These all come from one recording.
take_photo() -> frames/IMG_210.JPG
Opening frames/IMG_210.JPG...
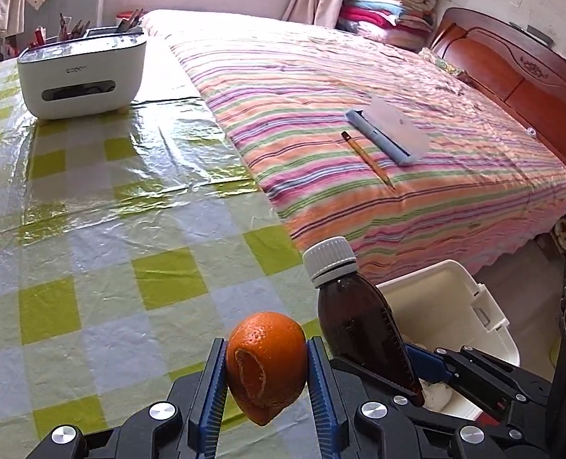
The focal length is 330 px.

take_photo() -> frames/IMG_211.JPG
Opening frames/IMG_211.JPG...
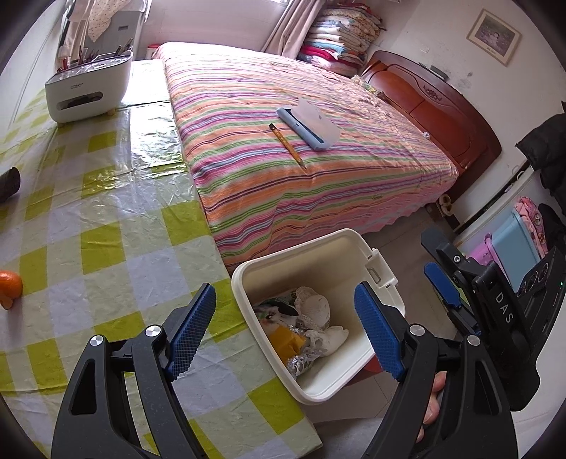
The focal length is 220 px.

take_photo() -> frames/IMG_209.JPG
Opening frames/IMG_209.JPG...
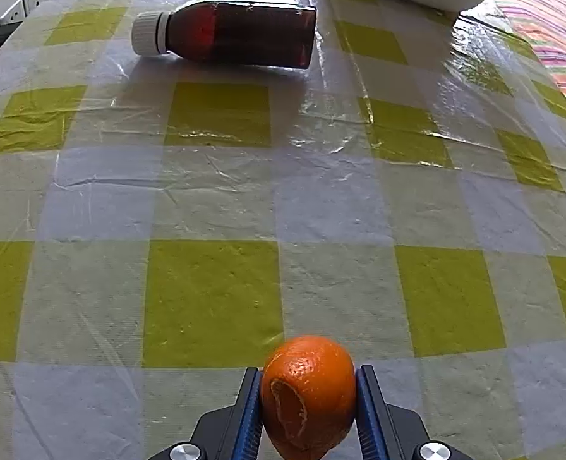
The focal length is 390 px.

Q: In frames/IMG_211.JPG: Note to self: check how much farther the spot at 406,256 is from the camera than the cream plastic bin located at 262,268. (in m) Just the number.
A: 0.897
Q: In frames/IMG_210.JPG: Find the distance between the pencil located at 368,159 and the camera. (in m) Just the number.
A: 0.496
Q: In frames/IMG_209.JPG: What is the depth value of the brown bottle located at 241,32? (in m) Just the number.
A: 0.212
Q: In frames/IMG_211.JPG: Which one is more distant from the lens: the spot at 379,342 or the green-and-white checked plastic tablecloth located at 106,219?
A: green-and-white checked plastic tablecloth located at 106,219
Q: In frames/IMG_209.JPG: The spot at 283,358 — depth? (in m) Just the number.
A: 0.101
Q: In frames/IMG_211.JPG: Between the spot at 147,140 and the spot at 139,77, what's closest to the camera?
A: spot at 147,140
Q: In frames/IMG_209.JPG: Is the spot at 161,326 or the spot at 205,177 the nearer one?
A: spot at 161,326
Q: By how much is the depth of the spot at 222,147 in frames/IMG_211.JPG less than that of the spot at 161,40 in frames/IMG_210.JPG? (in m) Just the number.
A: 0.436
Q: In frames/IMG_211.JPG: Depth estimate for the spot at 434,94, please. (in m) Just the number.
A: 1.398
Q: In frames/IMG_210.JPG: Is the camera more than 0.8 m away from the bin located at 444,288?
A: No.
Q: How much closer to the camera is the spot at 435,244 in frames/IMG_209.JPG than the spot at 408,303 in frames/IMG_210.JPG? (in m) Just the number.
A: 0.178
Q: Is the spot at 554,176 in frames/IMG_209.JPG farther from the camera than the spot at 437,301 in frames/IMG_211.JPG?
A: No.
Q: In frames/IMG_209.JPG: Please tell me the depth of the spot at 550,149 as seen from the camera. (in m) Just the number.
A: 0.270
